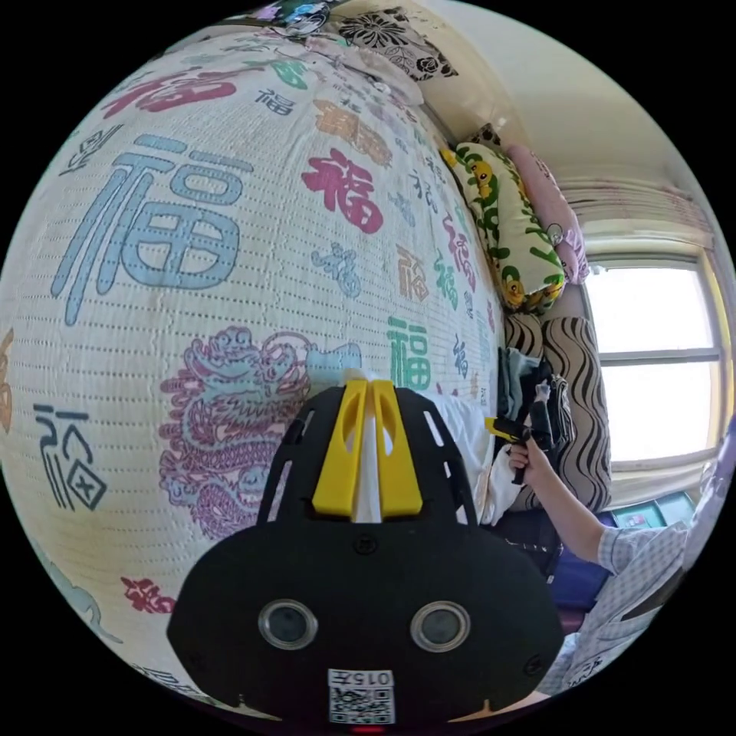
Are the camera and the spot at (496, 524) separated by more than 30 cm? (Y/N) Y
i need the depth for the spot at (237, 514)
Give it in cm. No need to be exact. 10 cm
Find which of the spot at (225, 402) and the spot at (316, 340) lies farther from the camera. The spot at (316, 340)
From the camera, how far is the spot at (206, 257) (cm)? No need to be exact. 9 cm
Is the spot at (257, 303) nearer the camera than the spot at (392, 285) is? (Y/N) Y
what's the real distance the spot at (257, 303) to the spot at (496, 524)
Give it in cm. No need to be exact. 100 cm
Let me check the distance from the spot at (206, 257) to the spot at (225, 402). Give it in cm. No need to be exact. 9 cm
